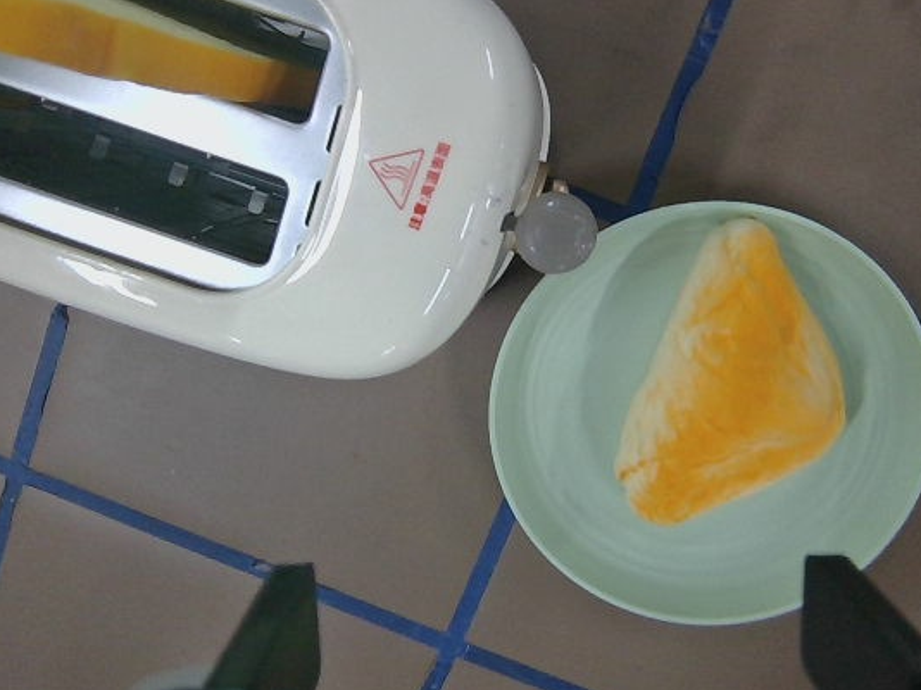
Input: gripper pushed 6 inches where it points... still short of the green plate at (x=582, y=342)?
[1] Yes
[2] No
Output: 1
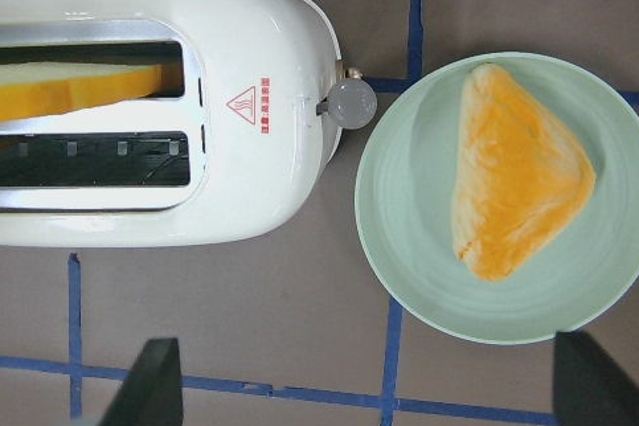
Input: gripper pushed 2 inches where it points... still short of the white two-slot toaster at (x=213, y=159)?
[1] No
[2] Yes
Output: 2
